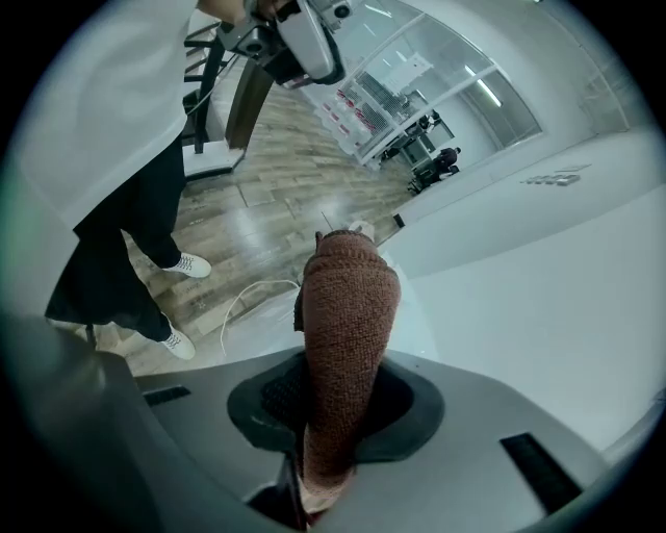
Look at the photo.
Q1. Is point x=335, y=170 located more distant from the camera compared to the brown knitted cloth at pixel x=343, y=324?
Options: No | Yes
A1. Yes

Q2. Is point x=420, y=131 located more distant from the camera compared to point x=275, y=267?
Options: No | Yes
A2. Yes

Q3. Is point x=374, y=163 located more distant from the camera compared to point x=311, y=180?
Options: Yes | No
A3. Yes

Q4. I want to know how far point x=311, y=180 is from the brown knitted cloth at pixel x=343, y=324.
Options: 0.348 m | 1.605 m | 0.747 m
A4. 1.605 m

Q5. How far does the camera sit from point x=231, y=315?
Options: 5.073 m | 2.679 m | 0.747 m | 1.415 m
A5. 0.747 m

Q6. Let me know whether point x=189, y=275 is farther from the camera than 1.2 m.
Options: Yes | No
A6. No

